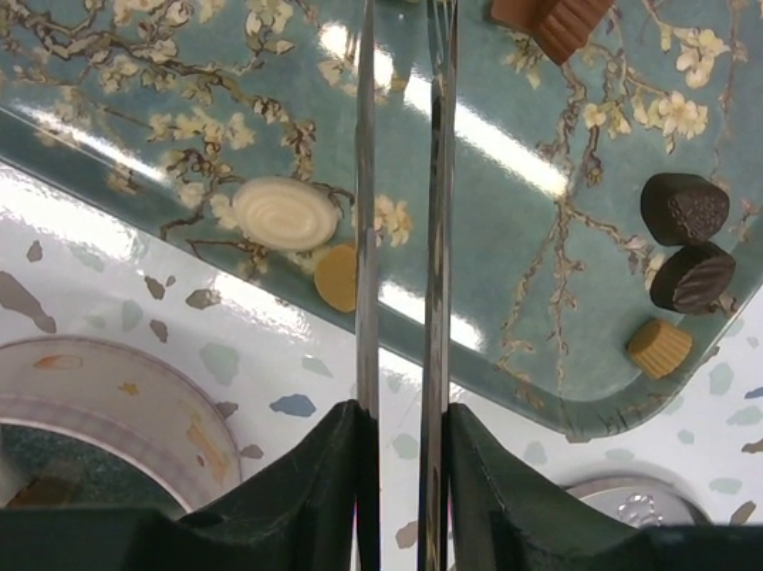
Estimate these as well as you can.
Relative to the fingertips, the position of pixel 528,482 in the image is lower.
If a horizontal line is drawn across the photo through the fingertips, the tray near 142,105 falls above it.
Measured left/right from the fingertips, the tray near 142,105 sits 91 mm left.
